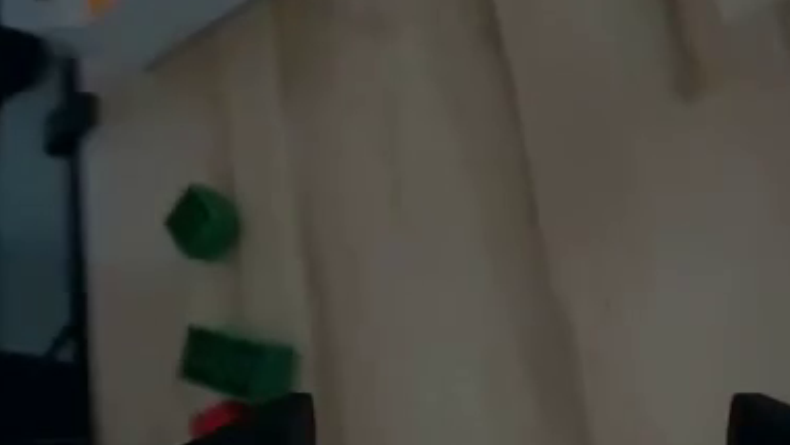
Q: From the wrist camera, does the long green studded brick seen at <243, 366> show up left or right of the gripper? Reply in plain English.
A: Compared with the jaws, the long green studded brick seen at <243, 366> is off to the left.
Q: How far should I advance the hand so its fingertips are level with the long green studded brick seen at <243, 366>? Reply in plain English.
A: Counting only the direction the gripper points, the long green studded brick seen at <243, 366> is ahead of the jaw tips by 22.2 cm.
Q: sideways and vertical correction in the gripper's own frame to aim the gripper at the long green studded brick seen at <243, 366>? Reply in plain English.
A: The alignment correction needed for the long green studded brick seen at <243, 366> in gripper coordinates is 12.5 cm to the left and 9.8 cm down.
